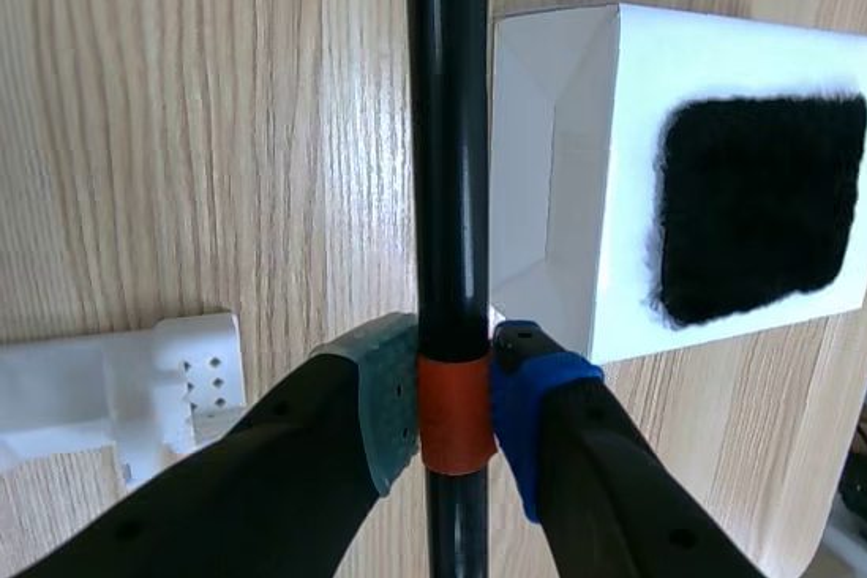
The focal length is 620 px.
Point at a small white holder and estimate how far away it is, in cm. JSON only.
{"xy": [155, 394], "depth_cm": 19.2}
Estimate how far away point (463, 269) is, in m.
0.106
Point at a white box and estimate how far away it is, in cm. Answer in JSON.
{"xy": [591, 78], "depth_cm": 18.7}
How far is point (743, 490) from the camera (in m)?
0.431
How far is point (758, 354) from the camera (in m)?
0.383
